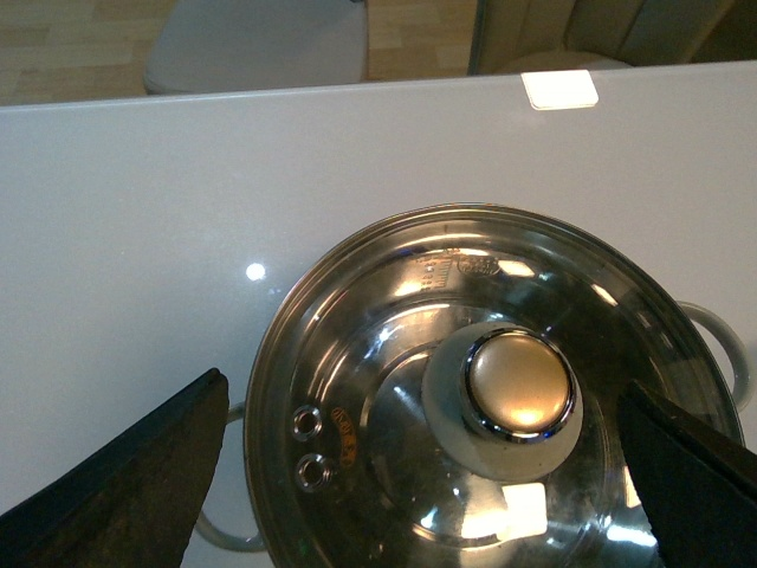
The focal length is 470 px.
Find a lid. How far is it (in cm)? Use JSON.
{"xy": [445, 366], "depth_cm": 20.2}
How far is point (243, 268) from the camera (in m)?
0.42
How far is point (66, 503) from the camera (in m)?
0.06
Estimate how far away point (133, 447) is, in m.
0.07
